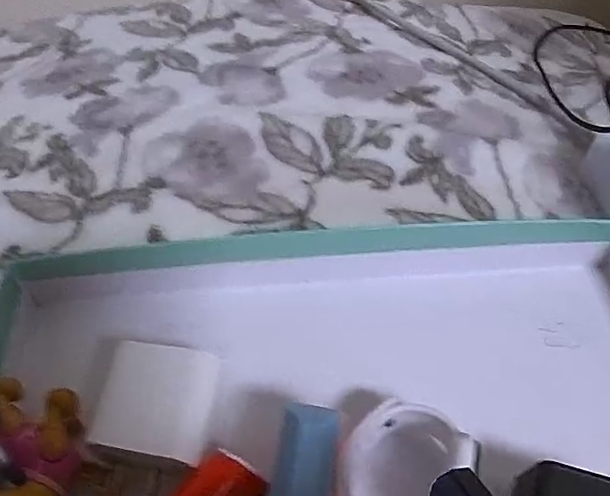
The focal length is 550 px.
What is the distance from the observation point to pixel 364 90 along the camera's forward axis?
0.339 m

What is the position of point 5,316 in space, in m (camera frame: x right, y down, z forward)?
(-0.125, 0.027, 0.206)

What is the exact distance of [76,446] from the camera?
0.558 ft

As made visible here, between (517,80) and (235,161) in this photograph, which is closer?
(235,161)

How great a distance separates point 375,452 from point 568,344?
0.345 ft

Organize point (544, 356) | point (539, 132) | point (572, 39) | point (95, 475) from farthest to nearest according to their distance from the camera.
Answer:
point (572, 39) → point (539, 132) → point (544, 356) → point (95, 475)

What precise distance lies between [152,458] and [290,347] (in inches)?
2.98

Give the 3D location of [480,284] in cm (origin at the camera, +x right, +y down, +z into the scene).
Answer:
(8.1, 1.5, 24.3)

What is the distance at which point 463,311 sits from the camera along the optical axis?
234 mm

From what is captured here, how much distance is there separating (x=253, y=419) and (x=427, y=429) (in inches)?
2.59

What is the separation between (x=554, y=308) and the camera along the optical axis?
23.6 centimetres

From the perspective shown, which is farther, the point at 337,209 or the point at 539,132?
the point at 539,132

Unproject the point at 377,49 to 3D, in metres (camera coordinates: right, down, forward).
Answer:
(0.056, -0.141, 0.372)

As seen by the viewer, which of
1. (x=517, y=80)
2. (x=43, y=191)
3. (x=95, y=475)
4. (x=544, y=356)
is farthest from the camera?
(x=517, y=80)

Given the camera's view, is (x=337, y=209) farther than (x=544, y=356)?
Yes

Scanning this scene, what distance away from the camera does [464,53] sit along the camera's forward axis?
368mm

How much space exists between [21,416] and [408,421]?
5.65 inches

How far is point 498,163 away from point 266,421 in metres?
0.194

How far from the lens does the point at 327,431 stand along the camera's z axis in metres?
0.160

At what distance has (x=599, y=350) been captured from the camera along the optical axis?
22.3cm

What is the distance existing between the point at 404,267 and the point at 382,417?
0.077 meters

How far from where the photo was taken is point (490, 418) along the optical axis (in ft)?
0.664

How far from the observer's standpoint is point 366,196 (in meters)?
0.280
